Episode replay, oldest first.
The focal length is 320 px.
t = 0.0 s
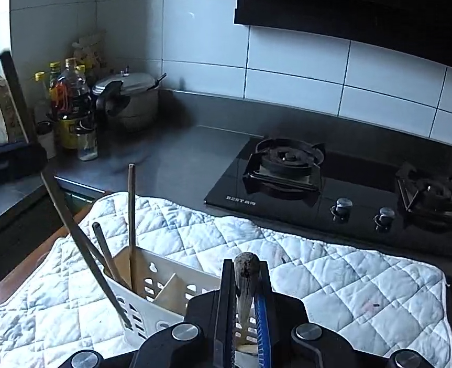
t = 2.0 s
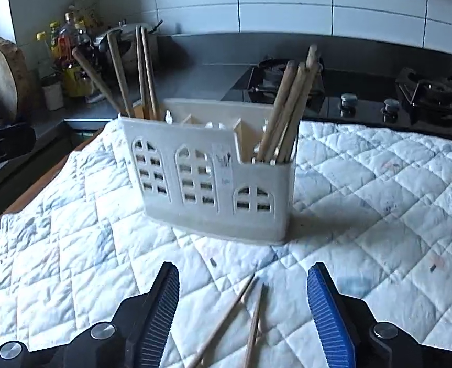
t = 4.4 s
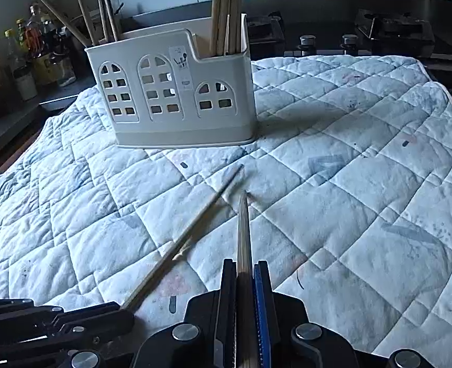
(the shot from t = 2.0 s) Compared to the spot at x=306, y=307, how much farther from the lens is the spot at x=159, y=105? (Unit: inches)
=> 3.5 inches.
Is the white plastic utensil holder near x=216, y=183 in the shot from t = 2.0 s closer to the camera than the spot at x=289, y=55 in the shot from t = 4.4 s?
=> Yes.
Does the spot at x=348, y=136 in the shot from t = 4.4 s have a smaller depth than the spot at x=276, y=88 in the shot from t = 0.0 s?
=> Yes.
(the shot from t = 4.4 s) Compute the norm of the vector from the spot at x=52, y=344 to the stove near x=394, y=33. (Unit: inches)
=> 37.3 inches.
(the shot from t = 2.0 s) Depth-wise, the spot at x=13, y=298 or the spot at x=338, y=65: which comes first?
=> The spot at x=13, y=298.
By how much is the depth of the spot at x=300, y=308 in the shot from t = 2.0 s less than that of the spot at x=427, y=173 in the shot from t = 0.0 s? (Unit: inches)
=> 20.9 inches.
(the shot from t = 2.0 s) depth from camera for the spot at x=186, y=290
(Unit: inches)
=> 12.4 inches.
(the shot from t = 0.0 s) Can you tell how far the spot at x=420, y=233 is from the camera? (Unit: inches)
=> 26.1 inches.
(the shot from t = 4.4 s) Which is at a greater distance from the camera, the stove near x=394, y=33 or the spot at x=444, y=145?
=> The stove near x=394, y=33.
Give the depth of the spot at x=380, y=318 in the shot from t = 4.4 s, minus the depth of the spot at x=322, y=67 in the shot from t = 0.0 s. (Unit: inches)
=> -30.1 inches.
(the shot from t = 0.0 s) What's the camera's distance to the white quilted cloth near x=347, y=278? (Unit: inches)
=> 20.1 inches.
